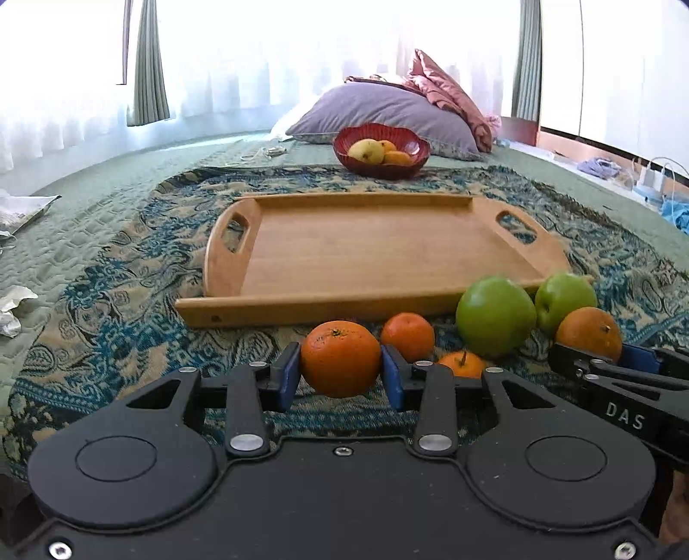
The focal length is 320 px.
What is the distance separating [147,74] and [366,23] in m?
1.19

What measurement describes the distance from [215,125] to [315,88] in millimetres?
595

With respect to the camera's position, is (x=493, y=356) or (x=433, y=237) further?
(x=433, y=237)

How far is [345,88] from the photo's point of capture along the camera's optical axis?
1.08m

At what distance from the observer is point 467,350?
0.21 m

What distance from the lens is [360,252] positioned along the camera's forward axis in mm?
324

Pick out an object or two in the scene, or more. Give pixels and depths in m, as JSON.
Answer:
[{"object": "bright tangerine", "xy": [340, 364], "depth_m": 0.127}, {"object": "red bowl", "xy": [414, 149], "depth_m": 0.691}, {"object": "wooden tray", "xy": [301, 307], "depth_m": 0.223}, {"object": "patterned blanket", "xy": [129, 310], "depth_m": 0.241}]

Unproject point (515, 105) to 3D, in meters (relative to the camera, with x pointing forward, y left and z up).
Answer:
(1.549, -1.039, 1.003)

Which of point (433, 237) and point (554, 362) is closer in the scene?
point (554, 362)

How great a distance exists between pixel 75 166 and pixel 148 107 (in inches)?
20.77

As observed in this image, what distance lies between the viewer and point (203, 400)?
88mm

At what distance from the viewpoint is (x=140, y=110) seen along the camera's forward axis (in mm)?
1271

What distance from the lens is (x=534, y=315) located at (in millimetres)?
190

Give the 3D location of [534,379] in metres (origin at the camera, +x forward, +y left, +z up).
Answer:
(0.181, -0.130, -0.073)

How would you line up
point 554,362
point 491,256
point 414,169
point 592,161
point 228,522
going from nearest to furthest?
point 228,522, point 554,362, point 491,256, point 414,169, point 592,161

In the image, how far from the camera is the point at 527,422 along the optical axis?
6.1 centimetres

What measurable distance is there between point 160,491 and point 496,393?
0.277ft

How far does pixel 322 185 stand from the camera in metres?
0.55
